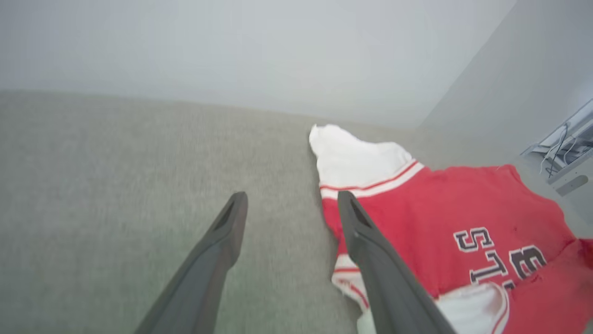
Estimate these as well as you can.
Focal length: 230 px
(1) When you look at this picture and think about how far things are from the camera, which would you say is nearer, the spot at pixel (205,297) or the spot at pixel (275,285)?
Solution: The spot at pixel (205,297)
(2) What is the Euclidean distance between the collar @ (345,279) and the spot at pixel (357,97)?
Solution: Around 49.9 centimeters
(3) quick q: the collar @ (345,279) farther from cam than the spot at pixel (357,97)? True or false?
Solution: False
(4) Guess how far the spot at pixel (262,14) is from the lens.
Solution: Around 40.3 centimeters
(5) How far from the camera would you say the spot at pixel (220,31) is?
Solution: Around 40.6 centimeters
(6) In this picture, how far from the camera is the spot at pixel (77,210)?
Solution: Around 17.1 centimeters
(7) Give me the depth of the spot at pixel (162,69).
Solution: Around 42.5 centimeters
